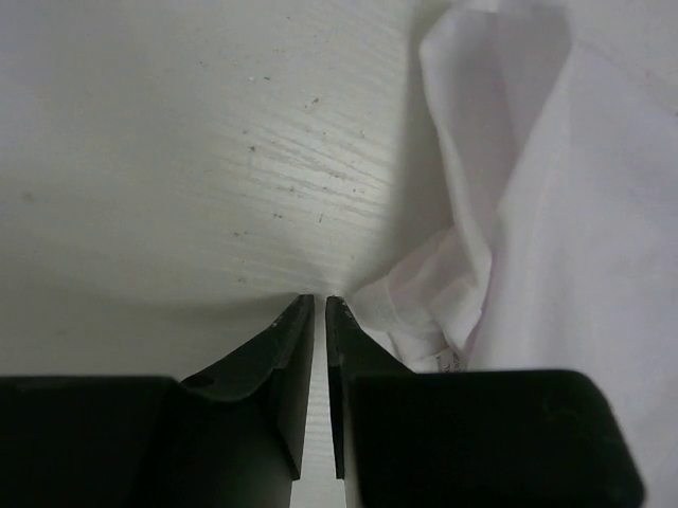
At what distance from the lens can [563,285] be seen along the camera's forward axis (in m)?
0.18

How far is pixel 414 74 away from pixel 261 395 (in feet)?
0.44

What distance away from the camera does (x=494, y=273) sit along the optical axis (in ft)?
0.49

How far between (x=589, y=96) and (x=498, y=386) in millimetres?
197

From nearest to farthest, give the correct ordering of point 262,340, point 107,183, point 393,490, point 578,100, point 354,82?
point 393,490 < point 262,340 < point 107,183 < point 354,82 < point 578,100

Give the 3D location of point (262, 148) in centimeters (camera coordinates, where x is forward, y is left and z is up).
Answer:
(14.1, 2.4, 3.8)

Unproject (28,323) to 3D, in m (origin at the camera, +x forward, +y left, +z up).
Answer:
(0.124, 0.092, -0.019)

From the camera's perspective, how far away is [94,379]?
34 millimetres

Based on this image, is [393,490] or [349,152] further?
[349,152]

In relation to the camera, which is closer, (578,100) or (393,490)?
(393,490)

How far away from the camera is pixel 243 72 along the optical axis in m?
0.14

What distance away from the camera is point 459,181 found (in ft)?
0.51

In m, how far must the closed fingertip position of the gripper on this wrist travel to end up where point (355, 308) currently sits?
0.02

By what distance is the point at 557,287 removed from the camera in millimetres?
180

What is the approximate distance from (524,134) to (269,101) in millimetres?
100

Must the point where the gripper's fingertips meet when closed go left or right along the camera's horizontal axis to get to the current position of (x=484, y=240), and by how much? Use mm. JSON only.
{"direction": "right", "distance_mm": 60}

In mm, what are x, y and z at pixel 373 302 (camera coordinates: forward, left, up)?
(156, -16, -16)

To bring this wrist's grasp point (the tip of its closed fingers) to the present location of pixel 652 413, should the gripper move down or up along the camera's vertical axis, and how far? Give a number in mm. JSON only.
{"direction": "down", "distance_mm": 68}

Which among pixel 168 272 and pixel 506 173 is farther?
pixel 506 173

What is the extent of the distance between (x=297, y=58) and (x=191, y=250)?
7.5 centimetres

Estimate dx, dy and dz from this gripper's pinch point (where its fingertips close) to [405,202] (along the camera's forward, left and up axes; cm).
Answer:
(1.4, -3.4, 3.9)

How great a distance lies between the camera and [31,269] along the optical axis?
12.2 cm

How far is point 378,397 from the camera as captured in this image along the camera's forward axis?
40 millimetres

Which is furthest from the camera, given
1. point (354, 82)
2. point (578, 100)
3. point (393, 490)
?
point (578, 100)

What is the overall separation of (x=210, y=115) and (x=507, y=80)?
0.375 feet

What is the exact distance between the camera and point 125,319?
13.3 cm

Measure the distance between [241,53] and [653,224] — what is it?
0.21 metres
